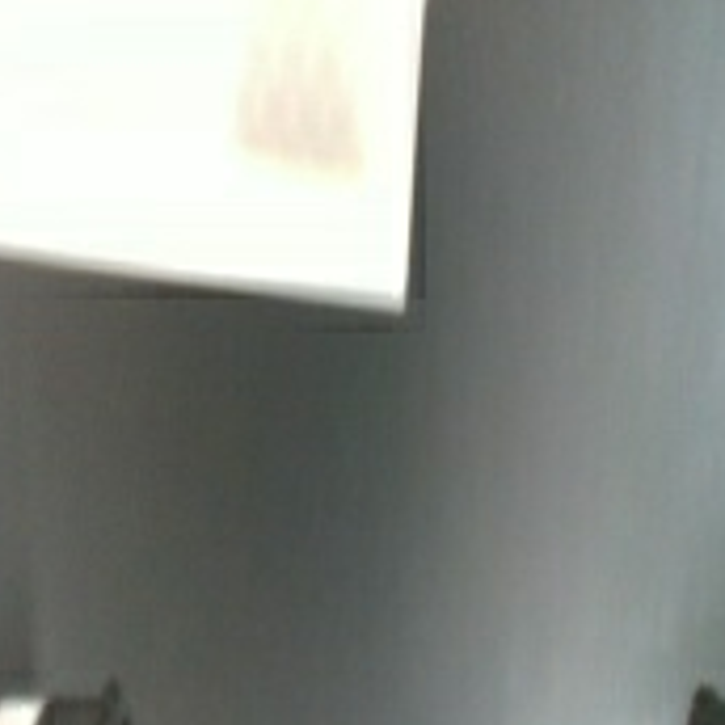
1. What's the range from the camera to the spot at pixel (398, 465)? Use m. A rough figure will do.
0.15 m
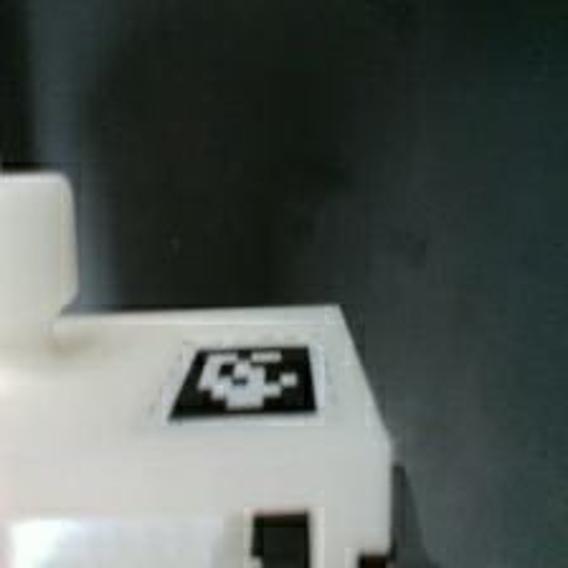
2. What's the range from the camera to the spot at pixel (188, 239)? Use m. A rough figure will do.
0.13 m
